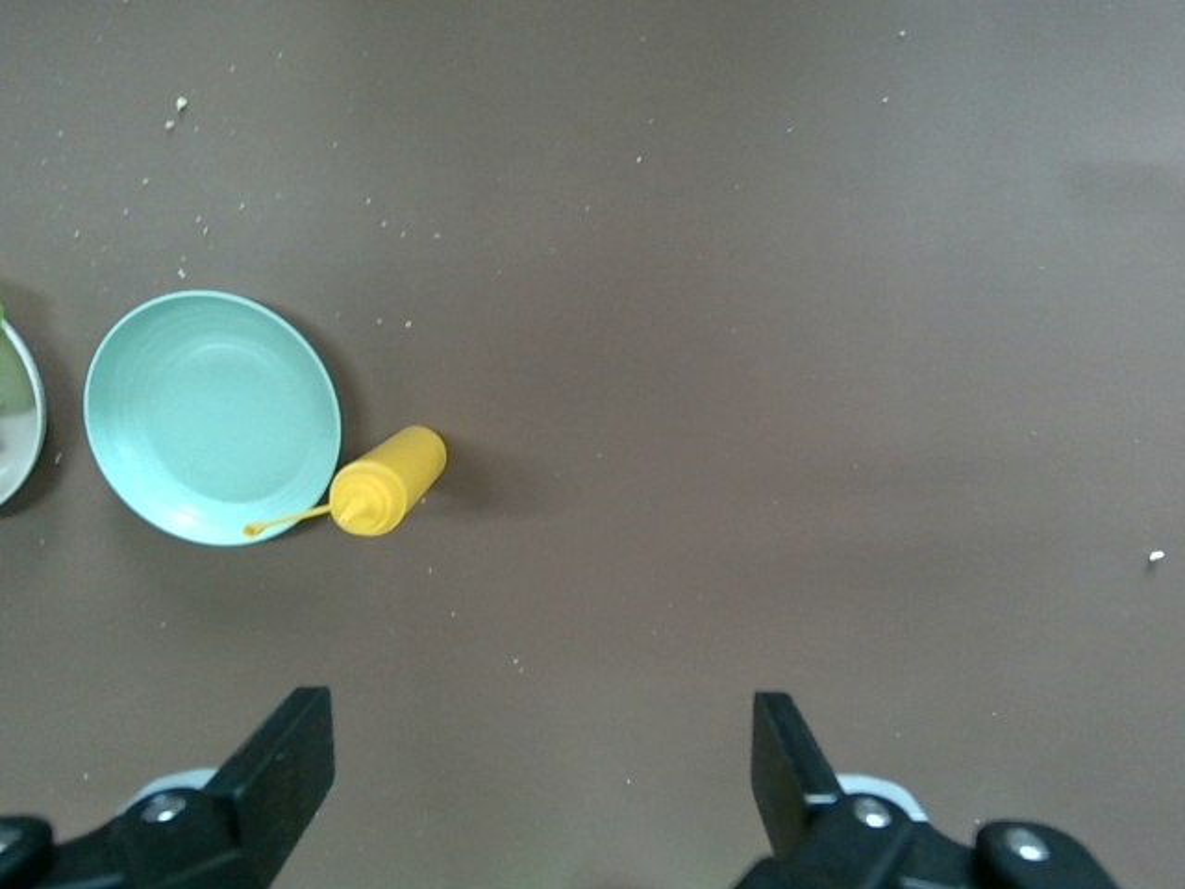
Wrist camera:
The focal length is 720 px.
Operator: Could you tell me the width of the mint green plate at column 212, row 415?
Robot: 0.193 metres
Operator: Say the depth of the mint green plate at column 212, row 415.
Robot: 0.569 metres
